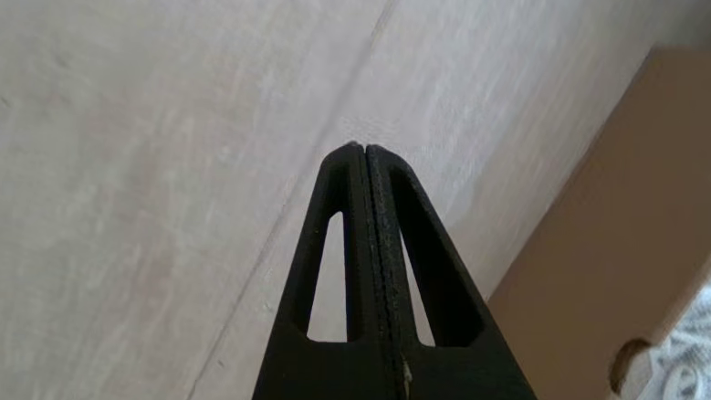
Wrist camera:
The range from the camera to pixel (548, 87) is 35.8 cm.
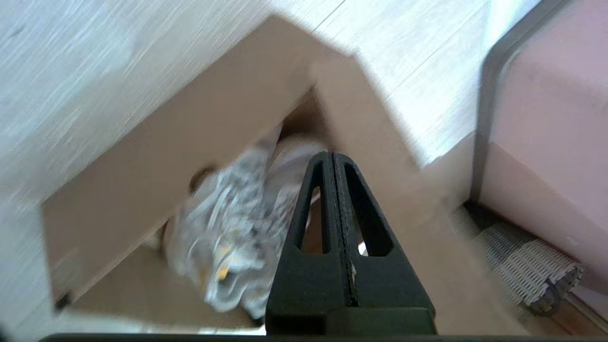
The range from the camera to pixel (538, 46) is 54.3 cm.
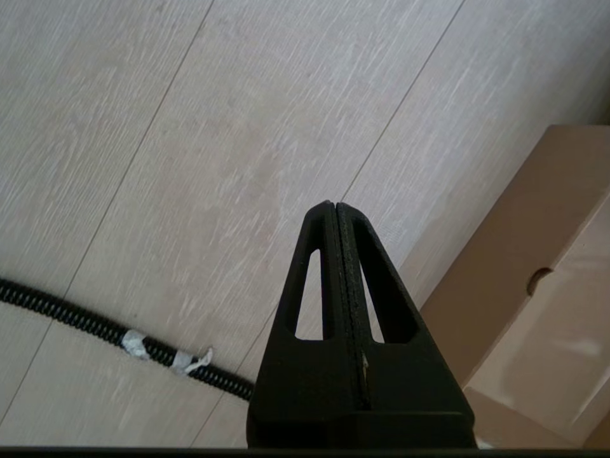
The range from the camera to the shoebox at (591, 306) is 49.1 cm.
